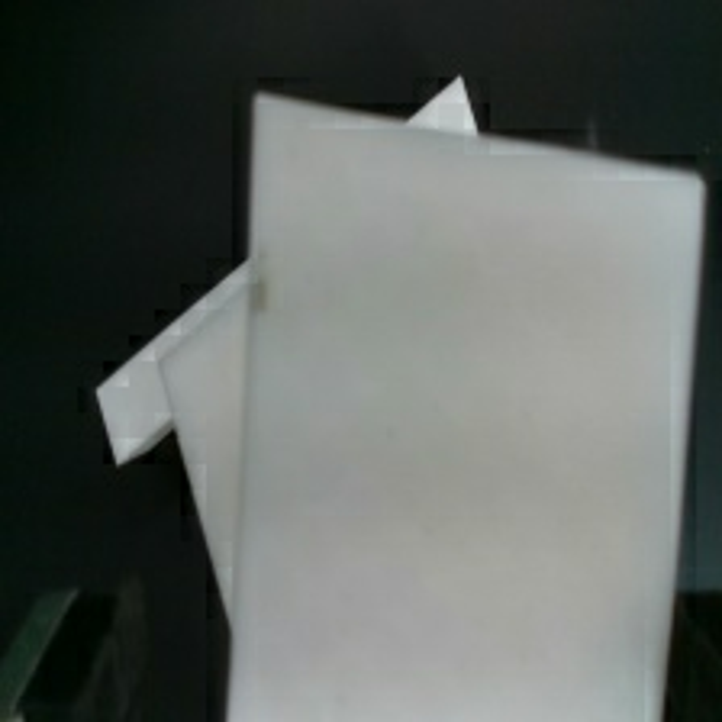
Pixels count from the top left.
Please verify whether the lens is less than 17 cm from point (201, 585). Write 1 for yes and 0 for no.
0
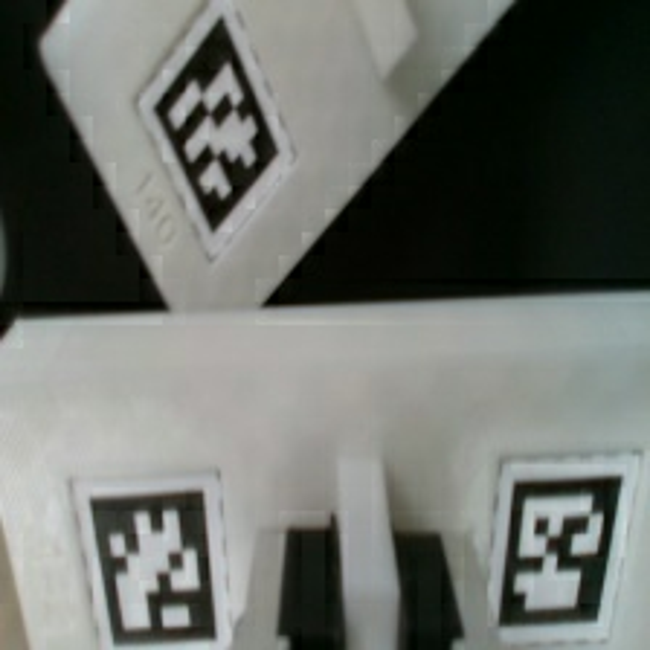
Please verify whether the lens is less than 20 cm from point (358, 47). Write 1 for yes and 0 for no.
1
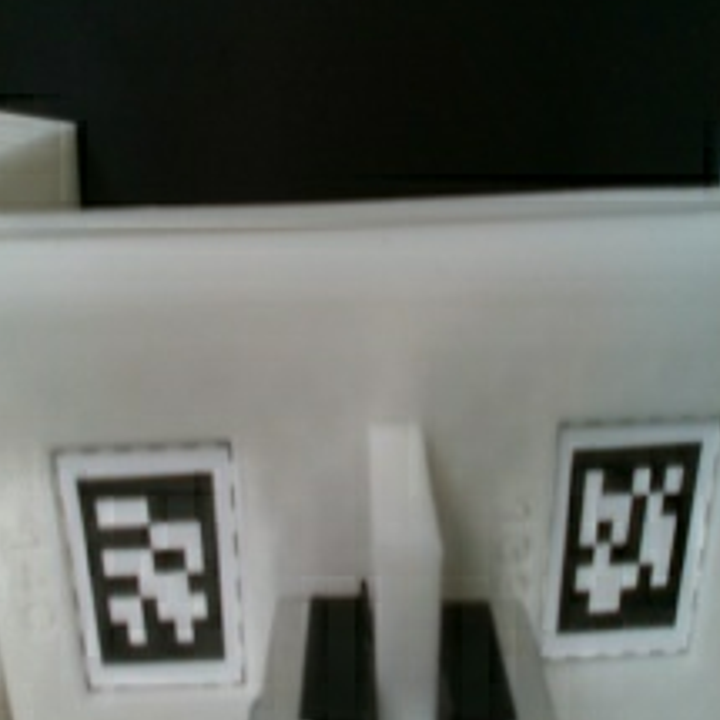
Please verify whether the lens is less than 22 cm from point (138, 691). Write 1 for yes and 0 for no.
1
